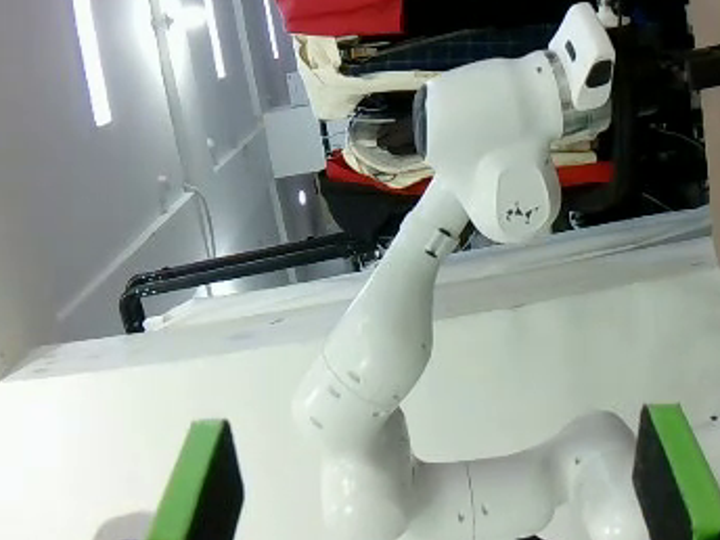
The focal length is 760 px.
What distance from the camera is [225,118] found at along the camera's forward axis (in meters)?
4.439

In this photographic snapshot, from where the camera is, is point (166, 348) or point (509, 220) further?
point (166, 348)

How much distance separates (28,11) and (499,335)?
6.591ft

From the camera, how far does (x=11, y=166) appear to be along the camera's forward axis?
7.596 feet

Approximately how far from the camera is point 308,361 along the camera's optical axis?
6.386 ft

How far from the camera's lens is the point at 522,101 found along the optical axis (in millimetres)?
643

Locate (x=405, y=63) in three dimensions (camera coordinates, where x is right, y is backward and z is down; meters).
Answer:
(0.104, -1.759, -0.490)

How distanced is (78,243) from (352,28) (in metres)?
1.512

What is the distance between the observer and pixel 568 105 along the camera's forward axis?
0.646 m

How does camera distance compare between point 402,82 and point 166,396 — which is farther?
point 166,396

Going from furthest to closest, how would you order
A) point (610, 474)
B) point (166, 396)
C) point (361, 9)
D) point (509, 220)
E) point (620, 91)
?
point (166, 396), point (361, 9), point (610, 474), point (509, 220), point (620, 91)

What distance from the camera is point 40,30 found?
8.492 ft

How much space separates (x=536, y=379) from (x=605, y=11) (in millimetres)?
1558

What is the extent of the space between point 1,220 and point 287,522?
1.274 m

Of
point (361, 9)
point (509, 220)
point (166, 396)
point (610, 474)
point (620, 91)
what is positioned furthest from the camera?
point (166, 396)

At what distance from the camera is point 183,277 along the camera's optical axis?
2.140 meters

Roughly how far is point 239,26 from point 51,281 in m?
2.836

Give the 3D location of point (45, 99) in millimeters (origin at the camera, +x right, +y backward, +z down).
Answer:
(-1166, -2577, -604)

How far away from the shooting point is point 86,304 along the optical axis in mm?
2711

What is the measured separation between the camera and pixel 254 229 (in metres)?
4.482

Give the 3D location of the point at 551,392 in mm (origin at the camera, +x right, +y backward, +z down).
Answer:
(533, -2071, 350)

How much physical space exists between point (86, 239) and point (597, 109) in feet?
8.168

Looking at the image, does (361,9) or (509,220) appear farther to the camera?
(361,9)
